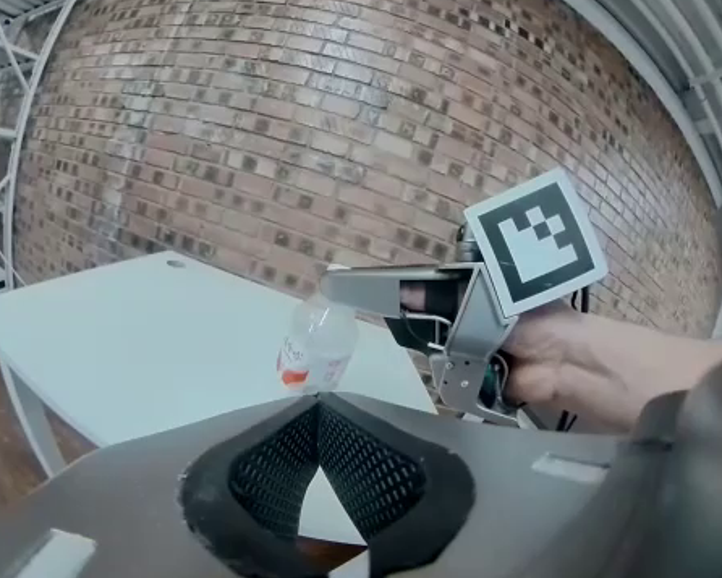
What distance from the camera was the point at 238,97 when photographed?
1.785 ft

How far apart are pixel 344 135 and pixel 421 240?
38.5 centimetres

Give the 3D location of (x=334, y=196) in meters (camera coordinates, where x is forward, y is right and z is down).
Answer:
(0.668, -0.071, -0.265)

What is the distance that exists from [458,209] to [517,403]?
66.9cm

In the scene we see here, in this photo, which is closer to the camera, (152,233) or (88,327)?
(88,327)

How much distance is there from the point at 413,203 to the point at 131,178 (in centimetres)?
95.8

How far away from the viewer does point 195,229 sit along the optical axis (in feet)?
2.10

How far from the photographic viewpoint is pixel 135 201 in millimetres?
582

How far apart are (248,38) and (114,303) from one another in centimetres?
86.7

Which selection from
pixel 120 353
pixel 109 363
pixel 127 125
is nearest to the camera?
pixel 109 363

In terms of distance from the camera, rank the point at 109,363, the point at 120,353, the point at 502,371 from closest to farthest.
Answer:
the point at 502,371, the point at 109,363, the point at 120,353

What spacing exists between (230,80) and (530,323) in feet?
2.98

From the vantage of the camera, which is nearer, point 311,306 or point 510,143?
point 311,306

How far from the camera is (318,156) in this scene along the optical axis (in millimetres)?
630

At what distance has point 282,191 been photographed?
64.6 centimetres

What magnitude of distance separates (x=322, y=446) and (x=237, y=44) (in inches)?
39.12

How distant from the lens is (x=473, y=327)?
14.2 centimetres

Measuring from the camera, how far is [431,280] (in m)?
0.16

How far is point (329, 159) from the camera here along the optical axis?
2.086 feet

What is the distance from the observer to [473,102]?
0.63m

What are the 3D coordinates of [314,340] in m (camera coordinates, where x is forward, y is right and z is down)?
(0.208, -0.039, 0.045)

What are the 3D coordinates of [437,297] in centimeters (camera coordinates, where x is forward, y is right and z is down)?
(15.8, 4.9, 0.5)

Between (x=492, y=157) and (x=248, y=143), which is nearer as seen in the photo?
(x=248, y=143)
